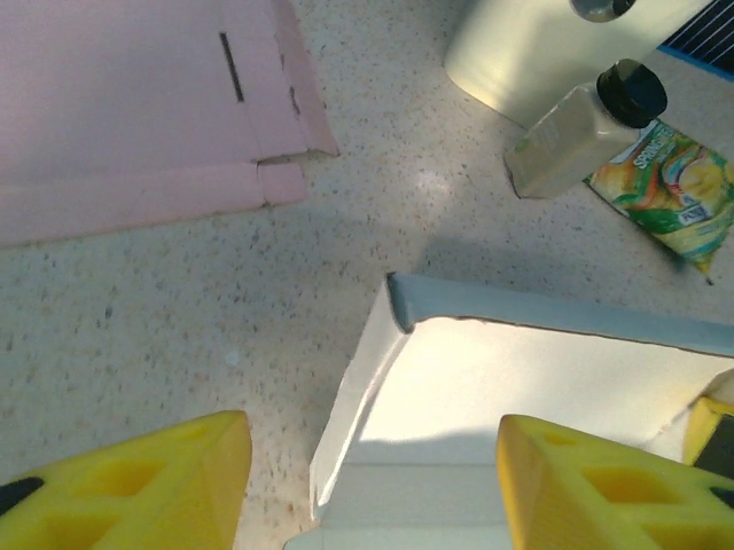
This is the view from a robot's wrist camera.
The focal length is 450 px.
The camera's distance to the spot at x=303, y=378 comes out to 9.5in.
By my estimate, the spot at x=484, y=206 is 13.1in from the camera.
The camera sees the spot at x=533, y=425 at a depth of 3.2in.
